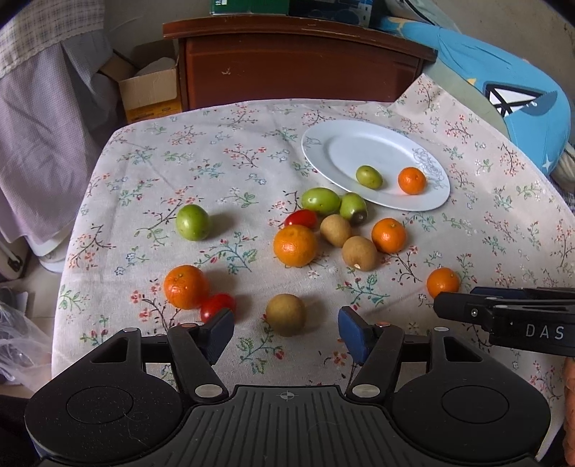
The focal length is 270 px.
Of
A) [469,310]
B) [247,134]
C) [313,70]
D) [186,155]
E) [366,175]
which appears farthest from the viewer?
[313,70]

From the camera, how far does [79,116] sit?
1.109ft

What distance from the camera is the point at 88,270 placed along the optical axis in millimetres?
186

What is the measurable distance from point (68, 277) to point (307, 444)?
242 mm

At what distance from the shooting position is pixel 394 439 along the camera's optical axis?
4.2 cm

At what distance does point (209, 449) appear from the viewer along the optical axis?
4.1cm

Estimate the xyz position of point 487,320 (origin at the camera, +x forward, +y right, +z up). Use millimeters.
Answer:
(118, 113, -41)

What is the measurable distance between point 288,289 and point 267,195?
0.11m

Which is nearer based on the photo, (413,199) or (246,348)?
(246,348)

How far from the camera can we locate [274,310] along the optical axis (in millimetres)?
168

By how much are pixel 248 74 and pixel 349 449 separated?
1.513 feet

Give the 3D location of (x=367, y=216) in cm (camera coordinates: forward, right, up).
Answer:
(24.2, 7.3, 3.0)

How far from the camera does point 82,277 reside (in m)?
0.18

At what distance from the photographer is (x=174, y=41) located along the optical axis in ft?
1.79

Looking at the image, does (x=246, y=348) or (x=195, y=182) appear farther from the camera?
(x=195, y=182)

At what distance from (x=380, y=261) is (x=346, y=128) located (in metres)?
0.24

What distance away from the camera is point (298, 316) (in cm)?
16.7

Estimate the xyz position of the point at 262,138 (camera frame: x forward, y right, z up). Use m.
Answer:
(0.339, -0.035, 0.147)

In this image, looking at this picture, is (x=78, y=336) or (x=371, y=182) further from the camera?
(x=371, y=182)

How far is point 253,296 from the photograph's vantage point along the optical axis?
0.20 metres

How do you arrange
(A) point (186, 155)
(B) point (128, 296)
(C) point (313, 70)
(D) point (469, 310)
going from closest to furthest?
(D) point (469, 310)
(B) point (128, 296)
(A) point (186, 155)
(C) point (313, 70)

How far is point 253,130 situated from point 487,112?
386mm

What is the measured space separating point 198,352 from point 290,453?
0.05m
